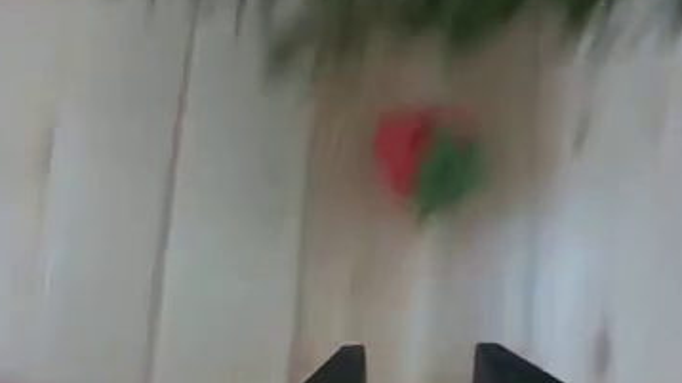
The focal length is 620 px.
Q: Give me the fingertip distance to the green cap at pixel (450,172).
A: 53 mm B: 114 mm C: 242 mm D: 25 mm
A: B
